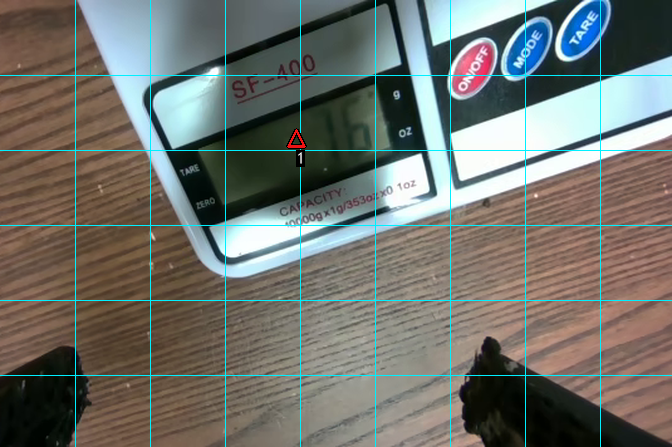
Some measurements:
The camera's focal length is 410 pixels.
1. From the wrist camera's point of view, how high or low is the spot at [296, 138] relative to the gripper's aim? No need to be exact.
Up: 45 millimeters.
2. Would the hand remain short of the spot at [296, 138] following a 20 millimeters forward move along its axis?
Yes.
